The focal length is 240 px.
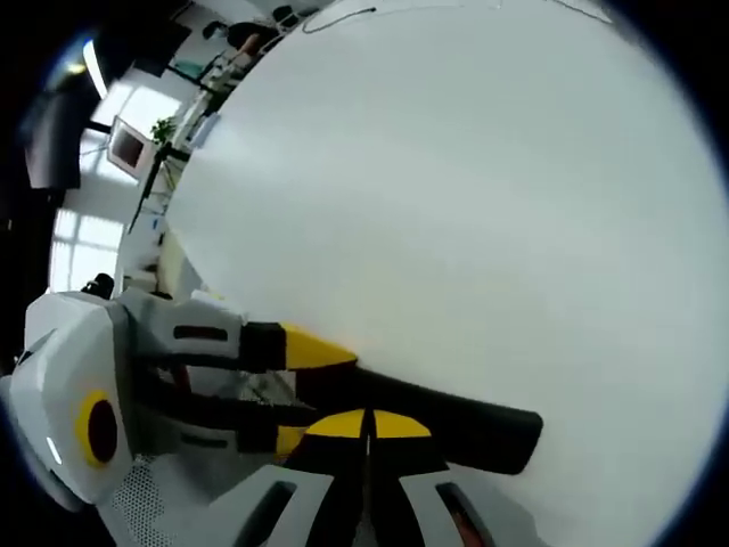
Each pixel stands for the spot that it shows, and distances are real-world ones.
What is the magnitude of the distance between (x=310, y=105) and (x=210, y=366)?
29.0 cm

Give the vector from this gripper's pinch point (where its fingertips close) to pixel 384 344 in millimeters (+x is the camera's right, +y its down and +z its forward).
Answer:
(0, -25, 15)

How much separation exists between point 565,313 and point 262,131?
1.277 ft

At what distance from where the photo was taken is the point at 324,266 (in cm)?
17.2

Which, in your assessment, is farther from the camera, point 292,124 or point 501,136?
point 292,124

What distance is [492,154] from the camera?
0.393 ft

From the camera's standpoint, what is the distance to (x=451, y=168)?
13.3 cm

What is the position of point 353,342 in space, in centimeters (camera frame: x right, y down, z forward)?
(-0.8, 3.1, 15.3)

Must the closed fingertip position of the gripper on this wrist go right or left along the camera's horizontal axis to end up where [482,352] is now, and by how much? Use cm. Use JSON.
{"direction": "right", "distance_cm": 5.1}

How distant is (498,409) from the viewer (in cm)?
10.0

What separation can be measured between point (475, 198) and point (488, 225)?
0.019m

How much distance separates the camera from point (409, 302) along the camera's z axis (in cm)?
13.8

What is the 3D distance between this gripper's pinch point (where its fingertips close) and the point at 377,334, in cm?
3.6

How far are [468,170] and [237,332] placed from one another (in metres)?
0.160

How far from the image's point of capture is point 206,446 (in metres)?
0.094

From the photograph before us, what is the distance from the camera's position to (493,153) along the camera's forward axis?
0.119m

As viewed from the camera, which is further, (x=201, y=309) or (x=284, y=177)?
(x=284, y=177)

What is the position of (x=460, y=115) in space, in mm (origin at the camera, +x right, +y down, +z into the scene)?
(70, -132, 131)

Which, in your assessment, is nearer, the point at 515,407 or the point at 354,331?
the point at 515,407

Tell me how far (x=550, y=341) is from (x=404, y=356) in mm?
84

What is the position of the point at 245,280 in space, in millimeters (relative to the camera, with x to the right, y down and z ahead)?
(-120, -13, 219)

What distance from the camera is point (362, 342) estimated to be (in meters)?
0.150

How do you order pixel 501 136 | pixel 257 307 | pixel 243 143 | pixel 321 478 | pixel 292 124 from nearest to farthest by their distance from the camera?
pixel 321 478 < pixel 501 136 < pixel 257 307 < pixel 292 124 < pixel 243 143

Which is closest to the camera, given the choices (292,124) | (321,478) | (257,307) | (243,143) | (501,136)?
(321,478)

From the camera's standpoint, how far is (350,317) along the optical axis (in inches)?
6.15

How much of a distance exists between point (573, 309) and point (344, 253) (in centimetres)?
14.8

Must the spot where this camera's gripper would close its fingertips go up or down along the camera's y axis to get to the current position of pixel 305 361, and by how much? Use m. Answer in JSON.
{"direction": "up", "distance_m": 0.019}
